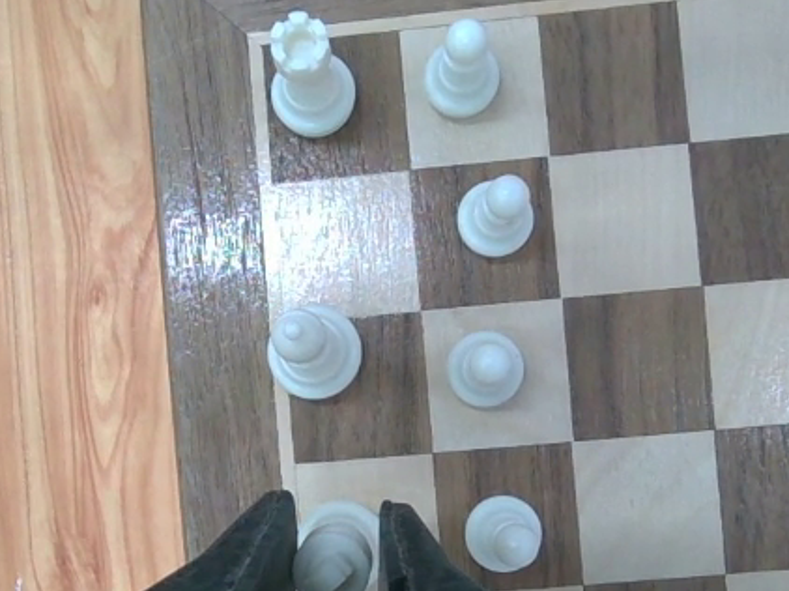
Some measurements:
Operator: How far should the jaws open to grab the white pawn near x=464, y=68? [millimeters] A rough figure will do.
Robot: 16 millimeters
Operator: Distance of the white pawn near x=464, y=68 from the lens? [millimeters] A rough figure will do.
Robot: 156 millimeters
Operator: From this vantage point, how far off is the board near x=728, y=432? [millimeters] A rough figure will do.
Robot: 169 millimeters
